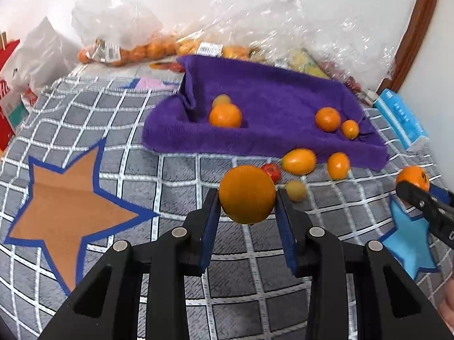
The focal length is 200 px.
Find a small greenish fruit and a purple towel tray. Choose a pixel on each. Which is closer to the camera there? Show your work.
Small greenish fruit: pixel (296, 191), depth ≈ 20.1 cm
Purple towel tray: pixel (283, 100), depth ≈ 34.7 cm
Compare the depths: 20.1 < 34.7
Answer: small greenish fruit
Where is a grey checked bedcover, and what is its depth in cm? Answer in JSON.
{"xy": [121, 165], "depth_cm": 17.9}
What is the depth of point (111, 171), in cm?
17.2
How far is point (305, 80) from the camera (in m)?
0.39
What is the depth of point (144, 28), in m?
0.28
